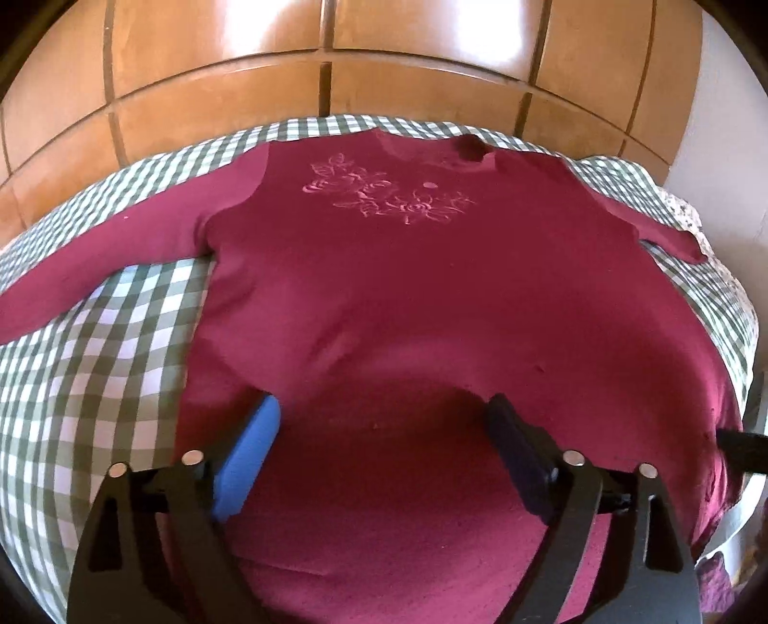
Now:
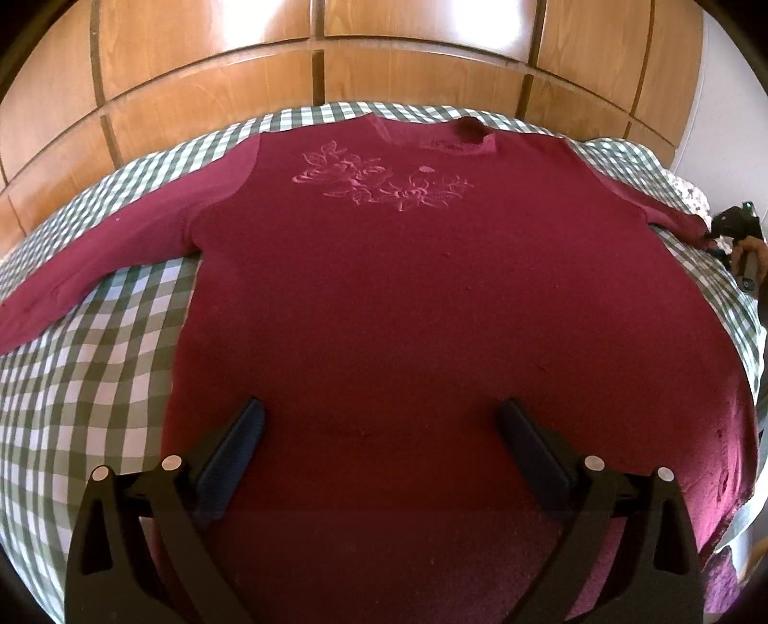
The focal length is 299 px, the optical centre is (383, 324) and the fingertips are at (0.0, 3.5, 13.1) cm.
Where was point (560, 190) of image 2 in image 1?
[554, 208]
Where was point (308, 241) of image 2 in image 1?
[320, 250]
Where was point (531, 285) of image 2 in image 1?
[524, 297]
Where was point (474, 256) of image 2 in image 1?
[473, 269]
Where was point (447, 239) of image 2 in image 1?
[450, 252]
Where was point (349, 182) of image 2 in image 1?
[357, 194]
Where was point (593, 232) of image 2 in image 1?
[583, 249]
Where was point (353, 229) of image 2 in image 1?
[361, 239]
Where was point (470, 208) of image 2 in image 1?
[471, 223]
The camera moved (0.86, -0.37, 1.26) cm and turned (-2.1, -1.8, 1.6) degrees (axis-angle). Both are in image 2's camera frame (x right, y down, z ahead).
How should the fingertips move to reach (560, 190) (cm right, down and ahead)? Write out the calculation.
In image 1: (554, 208)
Lens distortion: too large to triangulate
Depth by eye ≈ 22.3 cm
Right of the camera ≈ 16.6 cm
Down from the camera ≈ -12.6 cm
From the fingertips = (right, down, depth) - fingertips = (16.6, -12.6, 22.3) - (0.0, 3.5, 13.1) = (16.6, -16.1, 9.2) cm
Would closing now pinch that exact spot? no
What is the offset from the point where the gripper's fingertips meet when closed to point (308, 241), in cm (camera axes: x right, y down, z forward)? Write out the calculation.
In image 1: (320, 250)
Lens distortion: small
Without the rotation = (320, 250) rotated by (2.1, 1.8, -1.6) degrees = (327, 240)
Disparity in x = 327 - 308 = 19 px
Pixels from centre = 327 - 383 = -56 px
Depth = (focal length · move right - pixels from centre · move ahead) / disparity = (299 · 0.86 - (-56) · 1.26) / 19 = (257.14 - (-70.56)) / 19 = 327.7 / 19 = 17.2 cm
Right of the camera ≈ -4.5 cm
Down from the camera ≈ -5.1 cm
From the fingertips = (right, down, depth) - fingertips = (-4.5, -5.1, 17.2) - (0.0, 3.5, 13.1) = (-4.5, -8.6, 4.1) cm
Would closing now pinch that exact spot? no
